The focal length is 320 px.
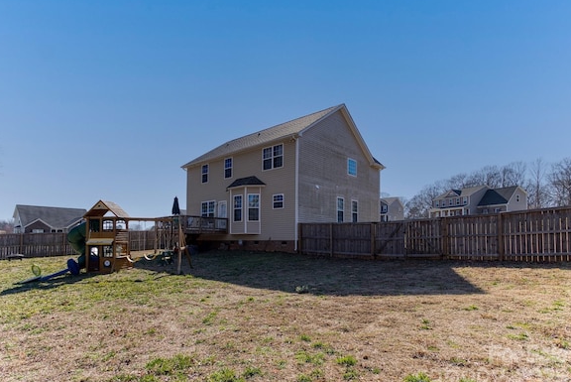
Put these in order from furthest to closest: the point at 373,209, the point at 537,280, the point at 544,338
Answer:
the point at 373,209, the point at 537,280, the point at 544,338

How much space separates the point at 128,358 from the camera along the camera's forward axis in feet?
13.8

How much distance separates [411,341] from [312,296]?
11.4 ft

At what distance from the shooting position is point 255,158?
1994 cm

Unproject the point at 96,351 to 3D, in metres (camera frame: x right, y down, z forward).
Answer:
(-2.74, 2.33, 4.50)

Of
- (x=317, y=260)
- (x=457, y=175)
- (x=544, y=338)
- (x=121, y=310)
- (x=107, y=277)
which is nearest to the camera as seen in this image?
(x=544, y=338)

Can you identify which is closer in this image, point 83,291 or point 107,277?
point 83,291

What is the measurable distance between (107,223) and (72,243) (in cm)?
231

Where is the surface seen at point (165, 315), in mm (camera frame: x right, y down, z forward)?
(-2428, 2494, 6310)

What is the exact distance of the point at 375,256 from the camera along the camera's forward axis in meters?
13.9

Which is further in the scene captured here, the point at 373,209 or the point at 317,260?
the point at 373,209

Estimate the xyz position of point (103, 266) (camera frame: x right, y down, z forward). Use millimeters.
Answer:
(-7234, 2995, 12364)

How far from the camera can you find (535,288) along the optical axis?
7.29 metres

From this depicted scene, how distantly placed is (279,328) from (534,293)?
18.2ft

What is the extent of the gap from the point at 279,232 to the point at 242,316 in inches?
475

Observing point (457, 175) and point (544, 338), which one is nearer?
point (544, 338)

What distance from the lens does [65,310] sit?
687 centimetres

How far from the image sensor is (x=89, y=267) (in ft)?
40.5

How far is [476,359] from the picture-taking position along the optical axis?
3.70 metres

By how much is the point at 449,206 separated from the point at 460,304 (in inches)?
2007

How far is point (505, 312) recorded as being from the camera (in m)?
5.55

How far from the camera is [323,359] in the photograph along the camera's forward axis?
12.9 ft

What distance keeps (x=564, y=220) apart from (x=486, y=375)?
9.09 m
